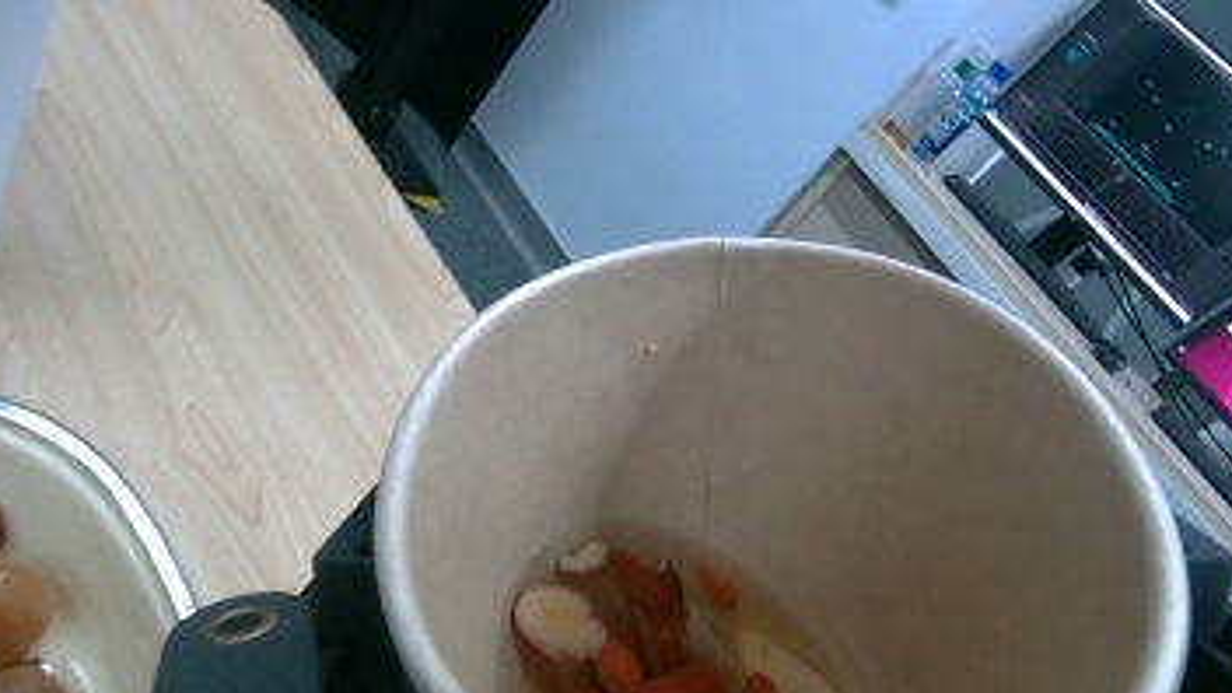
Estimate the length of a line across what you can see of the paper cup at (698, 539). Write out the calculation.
Real size ≈ 7.1 cm
Opposite edges: (376, 539), (1177, 539)
Apparent size = 1177 - 376 = 801 px
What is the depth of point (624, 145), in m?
1.626
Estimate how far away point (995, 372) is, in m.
0.089
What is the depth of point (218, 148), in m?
0.429
